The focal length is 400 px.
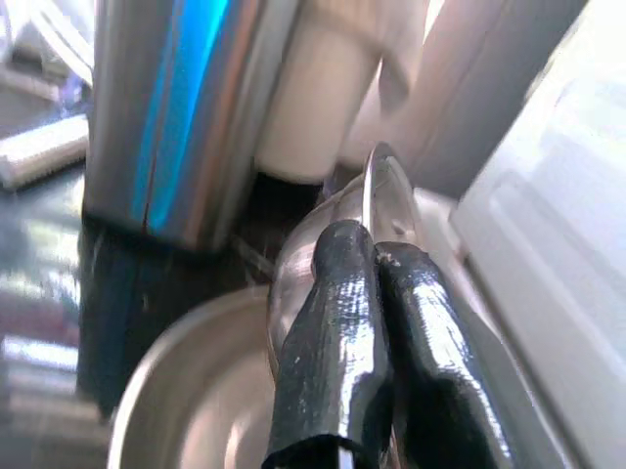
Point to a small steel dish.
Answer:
(377, 195)

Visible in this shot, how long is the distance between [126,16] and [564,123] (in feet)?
1.025

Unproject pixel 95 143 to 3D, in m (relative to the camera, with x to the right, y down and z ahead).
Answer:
(-0.147, -0.056, 0.257)

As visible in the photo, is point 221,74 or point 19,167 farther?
point 19,167

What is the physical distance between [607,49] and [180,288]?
1.160 ft

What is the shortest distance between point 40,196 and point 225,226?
14.3 cm

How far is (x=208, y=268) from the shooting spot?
30.0 cm

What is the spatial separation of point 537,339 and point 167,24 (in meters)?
0.307

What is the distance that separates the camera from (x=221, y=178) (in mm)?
261

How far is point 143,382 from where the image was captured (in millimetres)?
165

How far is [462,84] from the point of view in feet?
1.668

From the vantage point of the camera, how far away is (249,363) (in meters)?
0.231

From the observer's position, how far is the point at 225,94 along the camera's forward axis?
0.230m

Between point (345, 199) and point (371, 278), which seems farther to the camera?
point (345, 199)

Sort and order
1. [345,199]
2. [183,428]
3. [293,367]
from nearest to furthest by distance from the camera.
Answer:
[293,367], [345,199], [183,428]

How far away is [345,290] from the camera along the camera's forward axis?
0.064m

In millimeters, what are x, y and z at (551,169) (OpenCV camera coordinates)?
(179, -46, 311)

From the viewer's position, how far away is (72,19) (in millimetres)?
391
